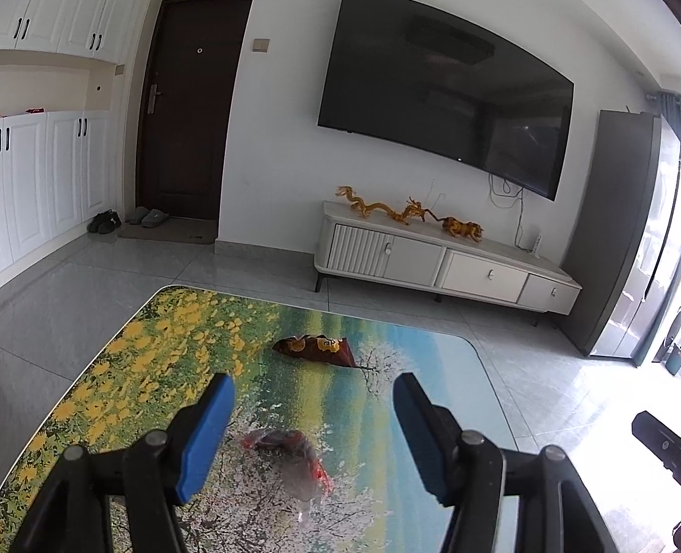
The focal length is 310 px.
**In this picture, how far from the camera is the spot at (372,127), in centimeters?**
145.6 centimeters

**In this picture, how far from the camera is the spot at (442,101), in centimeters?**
140.3 centimeters

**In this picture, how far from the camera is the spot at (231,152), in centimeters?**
153.0 centimeters

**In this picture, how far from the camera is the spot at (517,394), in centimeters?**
113.1 centimeters

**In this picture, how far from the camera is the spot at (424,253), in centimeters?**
151.8 centimeters

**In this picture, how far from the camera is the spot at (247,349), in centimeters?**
40.4 centimeters

